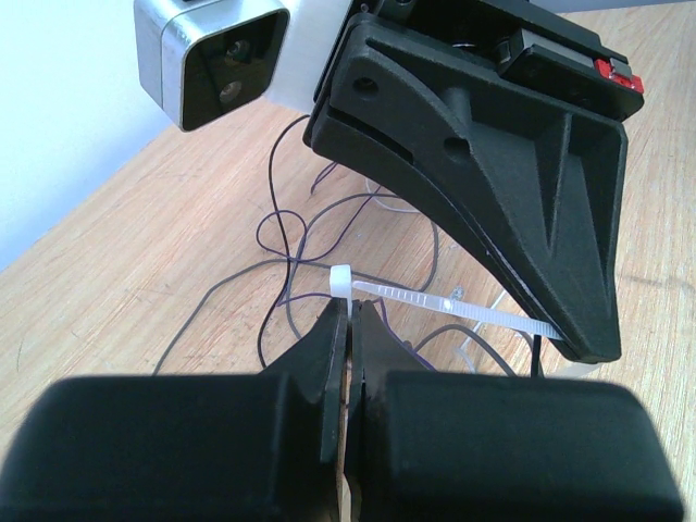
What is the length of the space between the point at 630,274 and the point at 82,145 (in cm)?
68.2

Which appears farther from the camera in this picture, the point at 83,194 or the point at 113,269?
the point at 83,194

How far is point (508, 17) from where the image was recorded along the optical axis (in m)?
0.13

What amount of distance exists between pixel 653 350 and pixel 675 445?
5.2cm

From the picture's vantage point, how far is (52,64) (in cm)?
55.9

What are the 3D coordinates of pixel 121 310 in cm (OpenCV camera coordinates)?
(-21.8, 4.6, 40.5)

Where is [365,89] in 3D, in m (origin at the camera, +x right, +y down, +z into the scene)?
(0.005, -0.052, 0.127)

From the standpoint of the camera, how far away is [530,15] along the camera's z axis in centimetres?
13.3

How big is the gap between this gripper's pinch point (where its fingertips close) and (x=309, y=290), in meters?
0.20

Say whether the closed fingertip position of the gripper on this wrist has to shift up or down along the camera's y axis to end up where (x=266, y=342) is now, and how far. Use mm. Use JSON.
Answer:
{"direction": "down", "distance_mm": 44}

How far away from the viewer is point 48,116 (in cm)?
56.7

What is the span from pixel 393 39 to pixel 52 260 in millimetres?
530

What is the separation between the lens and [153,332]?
1.225 feet

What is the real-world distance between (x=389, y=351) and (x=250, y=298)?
0.942ft

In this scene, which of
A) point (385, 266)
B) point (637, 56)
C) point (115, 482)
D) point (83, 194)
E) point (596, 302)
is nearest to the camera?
point (115, 482)

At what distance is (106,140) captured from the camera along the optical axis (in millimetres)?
635

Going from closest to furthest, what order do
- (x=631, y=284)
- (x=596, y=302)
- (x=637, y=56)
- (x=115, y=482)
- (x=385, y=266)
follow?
(x=115, y=482)
(x=596, y=302)
(x=631, y=284)
(x=385, y=266)
(x=637, y=56)

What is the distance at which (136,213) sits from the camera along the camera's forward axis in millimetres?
513

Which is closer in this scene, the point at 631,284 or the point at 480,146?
the point at 480,146

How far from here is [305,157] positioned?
0.48 m

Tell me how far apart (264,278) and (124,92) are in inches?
18.34

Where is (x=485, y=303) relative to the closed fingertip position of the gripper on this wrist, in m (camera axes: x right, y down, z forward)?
(0.101, 0.011, 0.143)

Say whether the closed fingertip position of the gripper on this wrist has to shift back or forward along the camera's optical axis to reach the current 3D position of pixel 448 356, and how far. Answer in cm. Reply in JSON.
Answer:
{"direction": "forward", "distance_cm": 12.7}

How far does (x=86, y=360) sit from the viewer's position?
37.5 centimetres

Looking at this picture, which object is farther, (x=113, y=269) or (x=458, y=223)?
(x=113, y=269)

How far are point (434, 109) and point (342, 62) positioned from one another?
0.03 meters

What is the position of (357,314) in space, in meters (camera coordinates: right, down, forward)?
(0.003, 0.015, 0.124)
